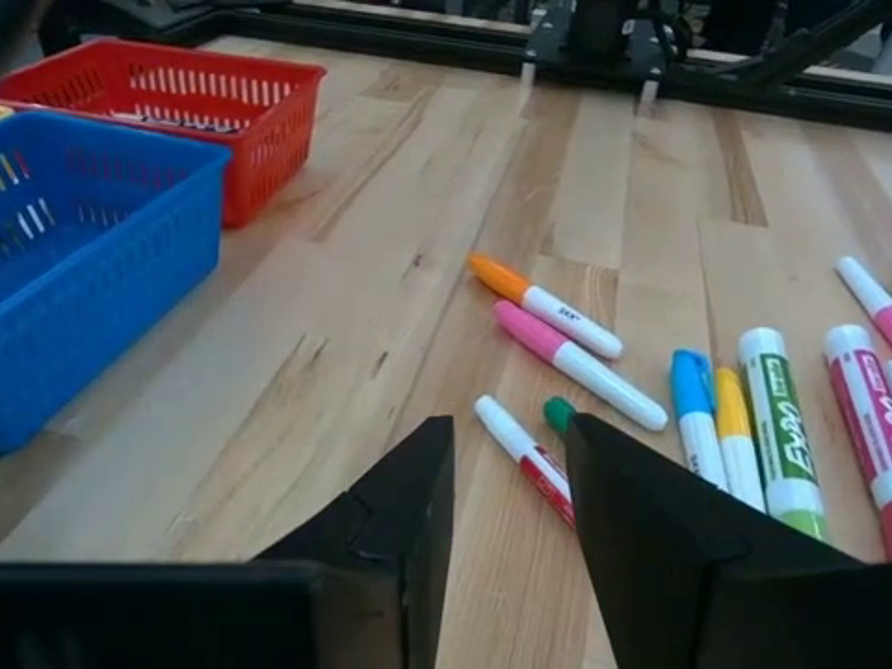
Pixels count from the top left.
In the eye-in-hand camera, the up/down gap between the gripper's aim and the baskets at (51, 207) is 0.016 m up.
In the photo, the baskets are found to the left of the gripper.
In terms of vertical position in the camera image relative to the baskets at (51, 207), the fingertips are further down.
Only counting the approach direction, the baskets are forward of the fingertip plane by 0.204 m.
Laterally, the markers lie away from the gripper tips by 0.101 m right.
